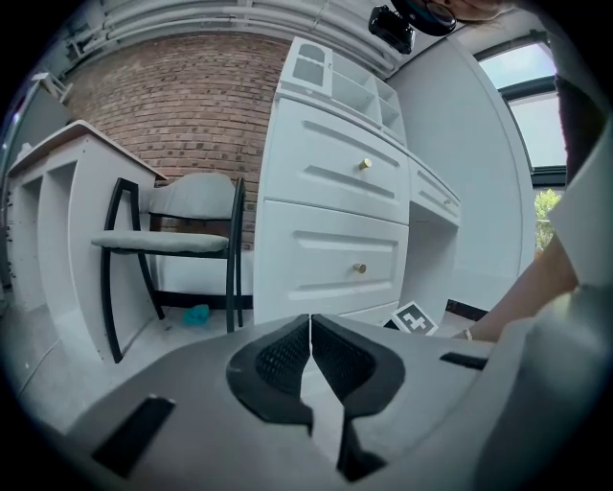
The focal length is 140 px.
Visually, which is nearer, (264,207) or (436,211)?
(264,207)

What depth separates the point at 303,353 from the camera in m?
0.09

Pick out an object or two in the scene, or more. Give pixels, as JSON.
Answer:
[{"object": "chair", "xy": [169, 243]}, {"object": "rough brick wall", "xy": [192, 105]}]

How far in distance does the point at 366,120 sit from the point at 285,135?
2.985ft

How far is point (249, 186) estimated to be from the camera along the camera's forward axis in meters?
0.80

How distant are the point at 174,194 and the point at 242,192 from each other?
1.527 ft

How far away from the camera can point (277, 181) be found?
8.85 inches

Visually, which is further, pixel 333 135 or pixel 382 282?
pixel 382 282

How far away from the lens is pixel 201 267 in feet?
2.32

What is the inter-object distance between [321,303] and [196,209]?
2.264 feet

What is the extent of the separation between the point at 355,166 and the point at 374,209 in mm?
104

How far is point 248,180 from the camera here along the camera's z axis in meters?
0.79

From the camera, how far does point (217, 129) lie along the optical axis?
0.68 metres

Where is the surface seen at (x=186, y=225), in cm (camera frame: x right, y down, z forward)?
(-67.2, -10.2, 67.0)

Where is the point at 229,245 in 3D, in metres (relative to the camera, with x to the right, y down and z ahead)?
(-0.208, 0.005, 0.362)

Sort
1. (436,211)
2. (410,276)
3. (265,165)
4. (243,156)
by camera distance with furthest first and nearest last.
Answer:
(410,276), (243,156), (436,211), (265,165)

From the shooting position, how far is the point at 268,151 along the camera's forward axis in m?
0.22

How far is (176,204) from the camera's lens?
0.54 metres
